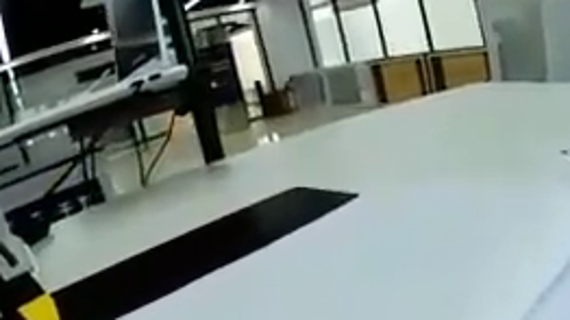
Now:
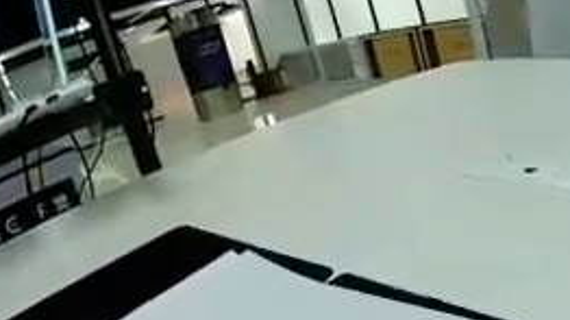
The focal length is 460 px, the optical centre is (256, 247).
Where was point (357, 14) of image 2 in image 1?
[367, 38]
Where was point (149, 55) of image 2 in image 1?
hidden
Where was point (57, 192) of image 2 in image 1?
[80, 192]
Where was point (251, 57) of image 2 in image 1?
[259, 77]
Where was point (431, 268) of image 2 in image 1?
[510, 204]
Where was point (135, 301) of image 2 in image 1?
[271, 234]
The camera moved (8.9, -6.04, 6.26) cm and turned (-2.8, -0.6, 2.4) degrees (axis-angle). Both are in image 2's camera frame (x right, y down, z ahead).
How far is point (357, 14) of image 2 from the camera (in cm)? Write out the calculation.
Match in image 1: (367, 38)
Lens distortion: too large to triangulate
Depth by eye ≈ 525.5 cm
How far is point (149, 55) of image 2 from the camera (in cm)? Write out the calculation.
Match in image 1: hidden, so can't triangulate
Depth by eye ≈ 512.0 cm
